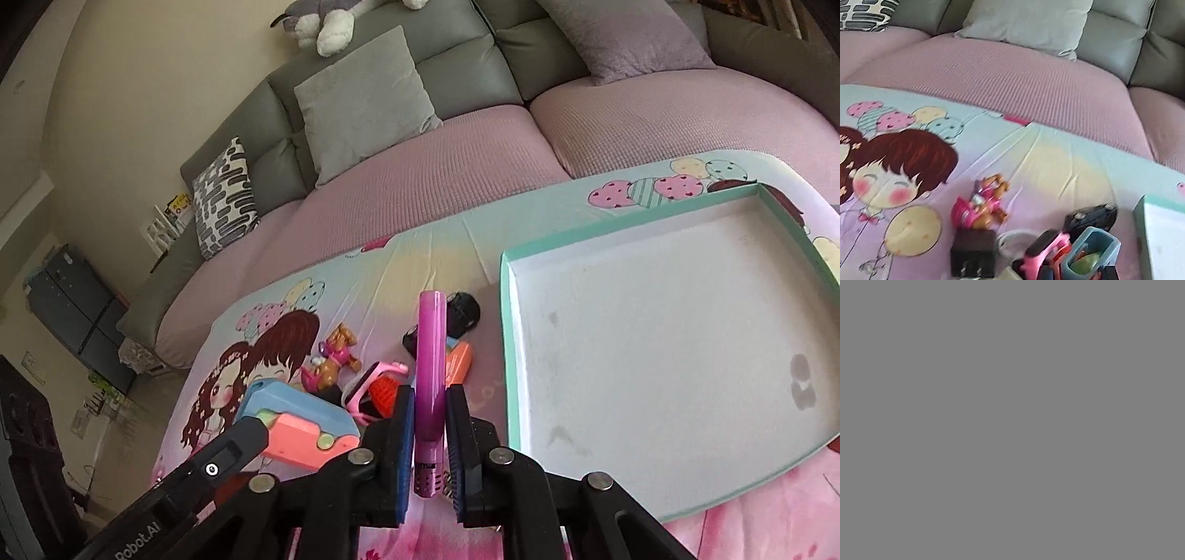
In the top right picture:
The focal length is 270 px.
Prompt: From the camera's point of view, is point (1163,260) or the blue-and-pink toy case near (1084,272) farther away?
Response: Point (1163,260)

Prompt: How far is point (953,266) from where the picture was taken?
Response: Roughly 19.2 cm

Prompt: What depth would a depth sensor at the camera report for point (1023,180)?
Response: Roughly 33.3 cm

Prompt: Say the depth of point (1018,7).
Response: Roughly 79.9 cm

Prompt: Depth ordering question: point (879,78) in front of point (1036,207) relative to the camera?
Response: No

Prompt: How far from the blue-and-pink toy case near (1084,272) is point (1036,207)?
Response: Roughly 20.0 cm

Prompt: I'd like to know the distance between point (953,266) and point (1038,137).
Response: Roughly 27.0 cm

